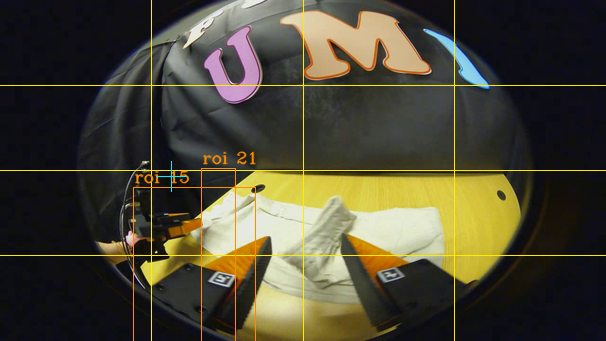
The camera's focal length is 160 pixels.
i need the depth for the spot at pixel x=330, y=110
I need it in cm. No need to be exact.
Close to 37cm.
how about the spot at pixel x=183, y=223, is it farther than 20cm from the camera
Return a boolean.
true
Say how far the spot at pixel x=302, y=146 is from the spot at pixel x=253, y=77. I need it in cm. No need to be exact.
Straight line: 31cm.
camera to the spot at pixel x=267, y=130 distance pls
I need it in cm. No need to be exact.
About 48cm.
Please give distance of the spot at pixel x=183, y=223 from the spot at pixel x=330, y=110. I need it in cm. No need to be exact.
Close to 53cm.
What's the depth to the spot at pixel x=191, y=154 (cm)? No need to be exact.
I'd estimate 69cm.
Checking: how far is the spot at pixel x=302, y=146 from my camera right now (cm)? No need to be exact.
48cm or so.
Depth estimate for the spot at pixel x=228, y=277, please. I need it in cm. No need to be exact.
Depth: 6cm.
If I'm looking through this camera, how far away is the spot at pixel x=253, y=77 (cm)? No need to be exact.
Depth: 36cm.
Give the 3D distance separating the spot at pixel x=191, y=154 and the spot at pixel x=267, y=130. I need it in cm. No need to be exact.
Straight line: 55cm.
